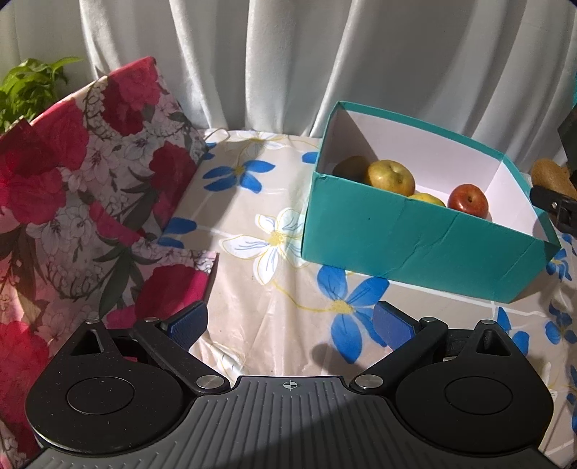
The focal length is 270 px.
Tell me which of the spot at x=422, y=348 and the teal box at x=408, y=238 sits nearer to the lens.
Options: the spot at x=422, y=348 | the teal box at x=408, y=238
Answer: the spot at x=422, y=348
quick check: the spot at x=392, y=134 or the yellow apple at x=391, y=178 closer to cam?
Options: the spot at x=392, y=134 | the yellow apple at x=391, y=178
Answer: the yellow apple at x=391, y=178
Find the depth of the red apple at x=468, y=200.
Options: 6.4 cm | 31.0 cm | 14.1 cm | 68.1 cm
Answer: 31.0 cm
If I drew a straight line from the flowered tablecloth at x=252, y=202 to the spot at x=422, y=348, how long would it be?
Options: 16.1 cm | 29.8 cm | 8.7 cm | 54.9 cm
Answer: 29.8 cm
I'd like to know which is nearer the camera: the flowered tablecloth at x=252, y=202 or the spot at x=297, y=126.
Options: the flowered tablecloth at x=252, y=202 | the spot at x=297, y=126
Answer: the flowered tablecloth at x=252, y=202
